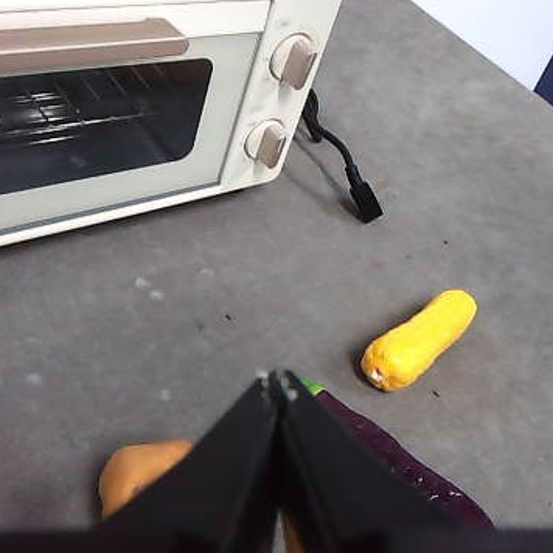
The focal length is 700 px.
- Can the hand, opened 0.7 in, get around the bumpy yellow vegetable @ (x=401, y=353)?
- No.
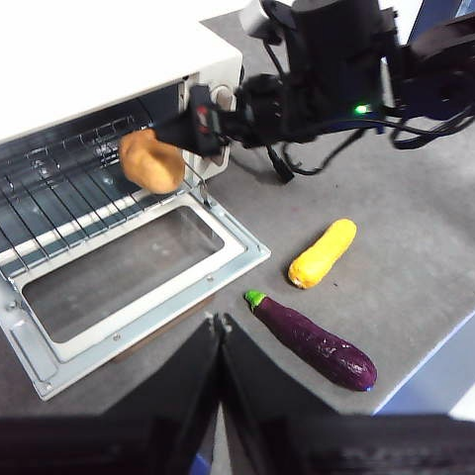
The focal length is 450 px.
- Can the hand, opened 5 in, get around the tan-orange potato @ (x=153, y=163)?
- Yes.
